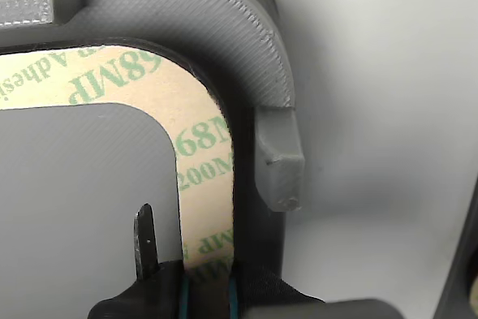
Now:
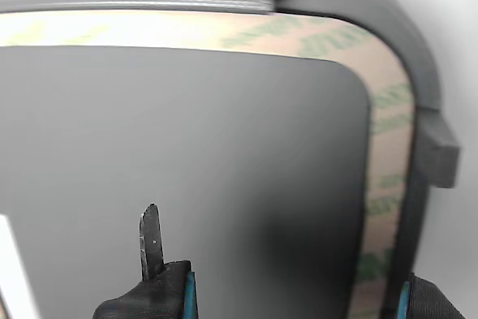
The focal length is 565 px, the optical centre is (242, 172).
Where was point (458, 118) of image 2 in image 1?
[342, 108]
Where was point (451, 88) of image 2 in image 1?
[328, 73]
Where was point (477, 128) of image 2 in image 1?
[367, 117]
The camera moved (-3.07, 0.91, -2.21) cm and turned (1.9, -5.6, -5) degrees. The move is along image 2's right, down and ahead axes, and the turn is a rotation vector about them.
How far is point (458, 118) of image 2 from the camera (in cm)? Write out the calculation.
Same point in image 1: (342, 108)
Lens distortion: too large to triangulate
Depth ≈ 19.5 cm
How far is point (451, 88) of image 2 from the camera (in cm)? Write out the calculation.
Same point in image 1: (328, 73)
Lens distortion: too large to triangulate
Depth ≈ 18.9 cm
